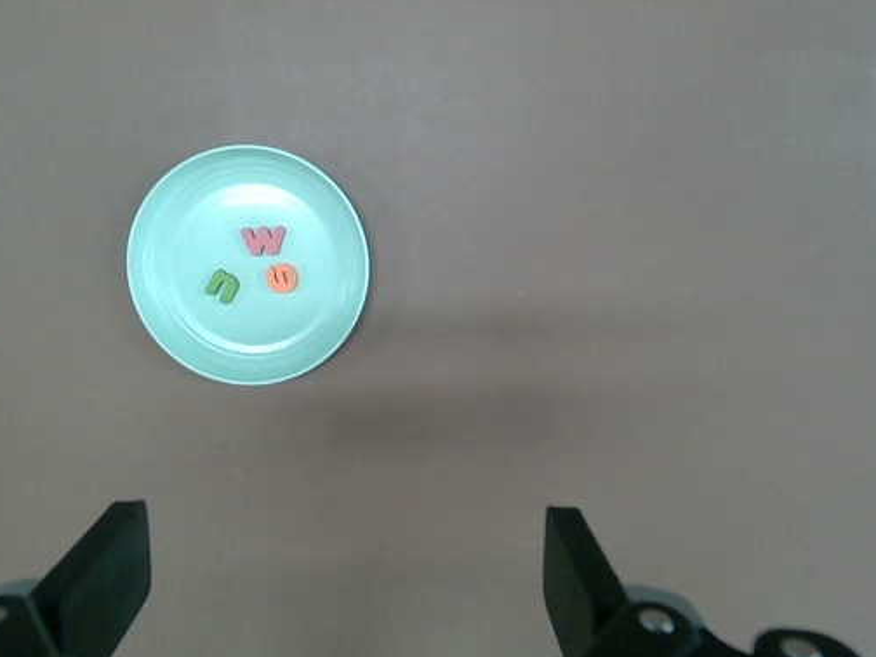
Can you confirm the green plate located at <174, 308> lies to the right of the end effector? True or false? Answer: False.
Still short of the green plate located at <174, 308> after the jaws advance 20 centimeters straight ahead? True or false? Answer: True.
